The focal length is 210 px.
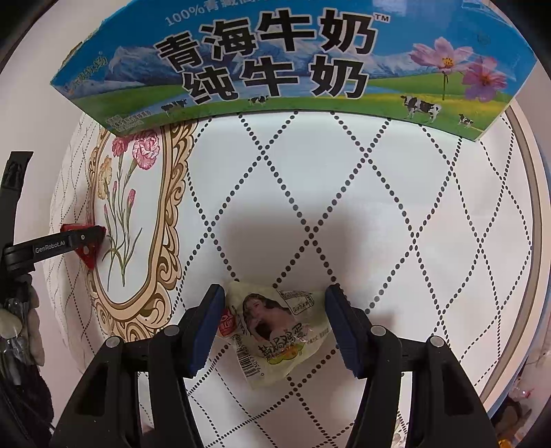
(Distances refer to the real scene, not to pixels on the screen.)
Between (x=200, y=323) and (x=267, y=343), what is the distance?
0.147 feet

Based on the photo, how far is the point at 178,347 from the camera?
0.208 ft

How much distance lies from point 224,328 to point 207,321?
3.1 cm

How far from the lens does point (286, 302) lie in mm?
107

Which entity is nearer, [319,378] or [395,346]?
[395,346]

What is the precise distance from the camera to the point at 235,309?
4.41 inches

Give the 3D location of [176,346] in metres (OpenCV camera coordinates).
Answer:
(-0.036, 0.042, 0.063)

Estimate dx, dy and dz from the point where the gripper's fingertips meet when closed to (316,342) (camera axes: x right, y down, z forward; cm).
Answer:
(2.1, 2.2, -2.7)

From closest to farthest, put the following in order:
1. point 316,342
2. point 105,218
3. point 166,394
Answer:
point 166,394, point 316,342, point 105,218

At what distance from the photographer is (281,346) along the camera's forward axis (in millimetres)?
103

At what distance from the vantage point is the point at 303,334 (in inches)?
4.04

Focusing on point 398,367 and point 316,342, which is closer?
point 398,367

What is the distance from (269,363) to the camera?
0.338 ft

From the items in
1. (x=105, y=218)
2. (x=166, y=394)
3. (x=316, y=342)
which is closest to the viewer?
(x=166, y=394)

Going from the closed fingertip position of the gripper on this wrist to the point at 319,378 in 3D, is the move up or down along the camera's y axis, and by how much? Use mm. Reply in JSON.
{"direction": "down", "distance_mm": 54}

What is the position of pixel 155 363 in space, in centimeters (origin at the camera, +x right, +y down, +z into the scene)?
(-3.8, 4.2, 5.1)

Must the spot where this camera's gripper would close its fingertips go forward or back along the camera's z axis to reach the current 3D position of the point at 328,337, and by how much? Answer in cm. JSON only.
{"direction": "back", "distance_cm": 2.3}

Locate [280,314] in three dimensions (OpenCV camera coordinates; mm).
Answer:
(3, 43, 105)

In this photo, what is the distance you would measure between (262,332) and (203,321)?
39 mm

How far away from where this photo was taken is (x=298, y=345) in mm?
102

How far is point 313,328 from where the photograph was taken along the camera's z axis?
0.10 meters

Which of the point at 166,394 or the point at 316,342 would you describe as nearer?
the point at 166,394

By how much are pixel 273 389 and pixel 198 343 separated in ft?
0.28

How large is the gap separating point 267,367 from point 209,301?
2.03 inches

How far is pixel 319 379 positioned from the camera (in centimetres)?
10.6

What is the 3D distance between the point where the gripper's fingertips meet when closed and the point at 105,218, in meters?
0.19

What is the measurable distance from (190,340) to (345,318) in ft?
0.21
